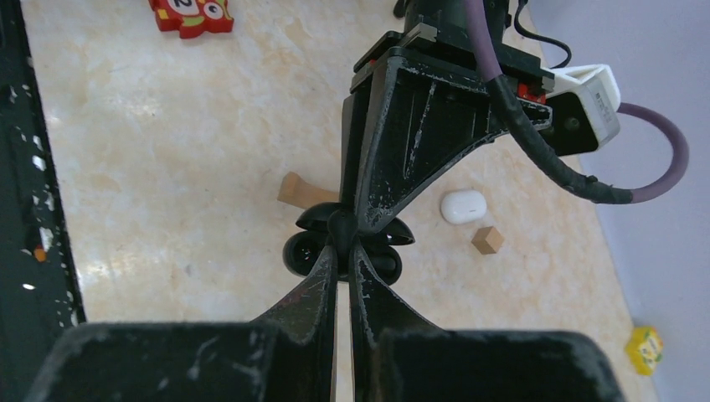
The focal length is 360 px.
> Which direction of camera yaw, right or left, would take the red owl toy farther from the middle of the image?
right
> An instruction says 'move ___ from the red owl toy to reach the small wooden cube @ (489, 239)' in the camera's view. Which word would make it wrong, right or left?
left
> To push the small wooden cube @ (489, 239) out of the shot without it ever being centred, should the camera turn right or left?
left
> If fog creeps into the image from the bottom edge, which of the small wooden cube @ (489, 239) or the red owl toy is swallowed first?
the small wooden cube
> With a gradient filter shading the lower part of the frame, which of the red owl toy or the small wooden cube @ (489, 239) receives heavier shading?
the small wooden cube
